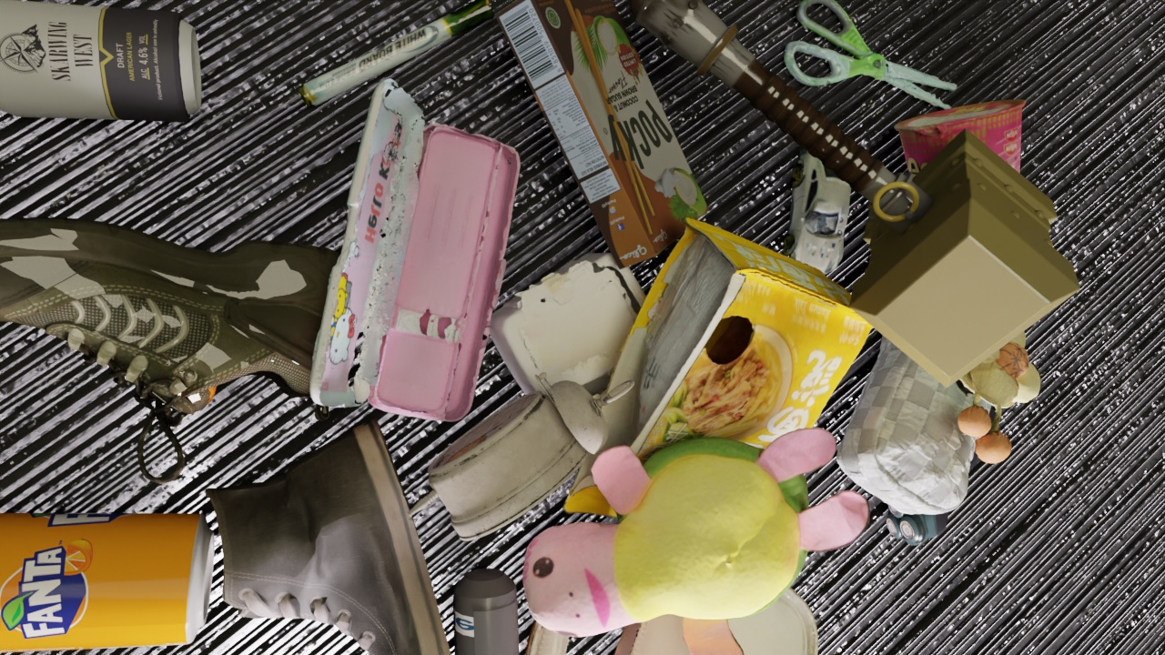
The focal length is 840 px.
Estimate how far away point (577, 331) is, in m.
0.56
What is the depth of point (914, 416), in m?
0.61
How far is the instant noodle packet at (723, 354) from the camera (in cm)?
60.0
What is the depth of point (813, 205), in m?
0.66
